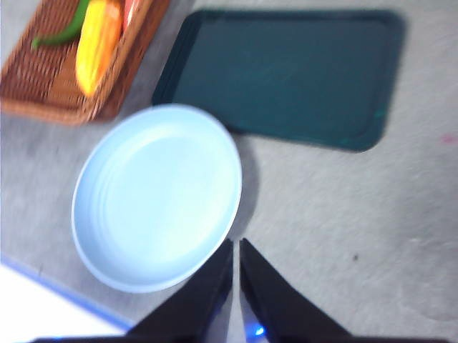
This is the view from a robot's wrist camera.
Q1. left or right of the gripper, the plate at 156,196? Use a full sentence.
A1. Horizontally, the plate at 156,196 is offset from the gripper to the left.

Q2. how far in front of the tool tip is the plate at 156,196, along the approach
Roughly is fine. Use a full sentence.
A2. The along-axis distance from the fingertips to the plate at 156,196 works out to 9 inches.

